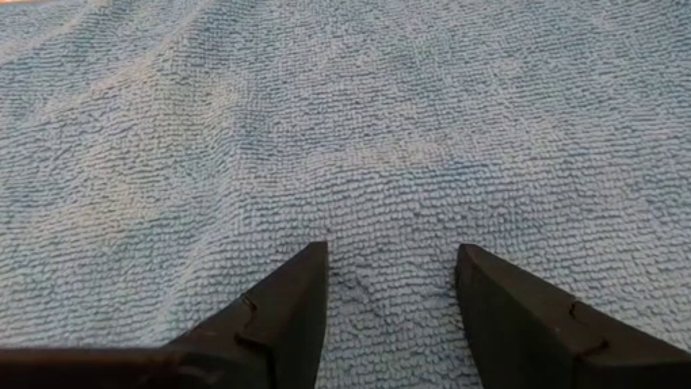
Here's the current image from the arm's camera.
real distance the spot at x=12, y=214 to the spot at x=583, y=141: 163 millimeters.
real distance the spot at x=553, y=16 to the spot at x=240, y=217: 117 millimeters.
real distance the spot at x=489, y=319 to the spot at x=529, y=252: 31 millimeters.
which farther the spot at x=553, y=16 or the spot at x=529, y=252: The spot at x=553, y=16.
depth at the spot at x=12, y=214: 128 millimeters.
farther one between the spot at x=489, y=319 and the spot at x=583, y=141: The spot at x=583, y=141.
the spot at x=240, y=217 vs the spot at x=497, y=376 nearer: The spot at x=497, y=376.
